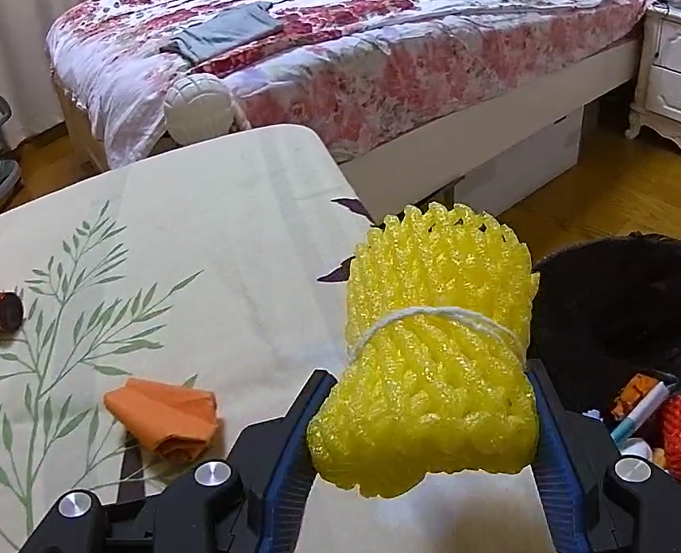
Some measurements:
is pixel x=515, y=302 behind pixel x=344, y=187 depth-wise
1. No 2. Yes
1. No
Which is the more distant of pixel x=518, y=14 and pixel x=607, y=137?
1. pixel x=518, y=14 2. pixel x=607, y=137
2. pixel x=607, y=137
Give the depth of pixel x=354, y=544 relative to the camera.
1. 1.3in 2. 2.2in 3. 3.6in 4. 6.0in
4. 6.0in
Please report the distance between the lens and pixel x=425, y=377.
1. 3.5in 2. 1.5in 3. 0.9in 4. 2.2in
1. 3.5in
